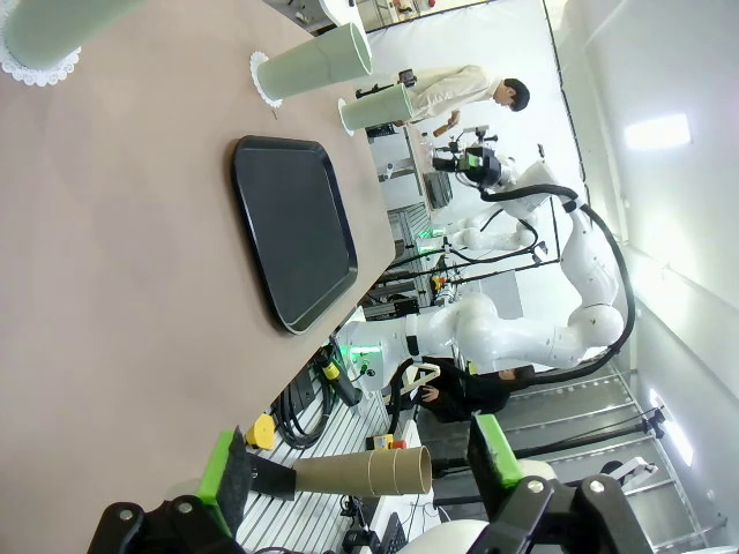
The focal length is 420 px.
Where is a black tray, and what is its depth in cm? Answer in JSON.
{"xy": [283, 178], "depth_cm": 59.7}
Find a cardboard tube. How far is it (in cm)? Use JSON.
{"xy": [411, 461], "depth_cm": 64.8}
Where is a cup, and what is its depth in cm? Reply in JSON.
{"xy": [337, 57], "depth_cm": 54.0}
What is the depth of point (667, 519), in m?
2.463
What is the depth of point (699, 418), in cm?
251.8
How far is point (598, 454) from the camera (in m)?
2.599
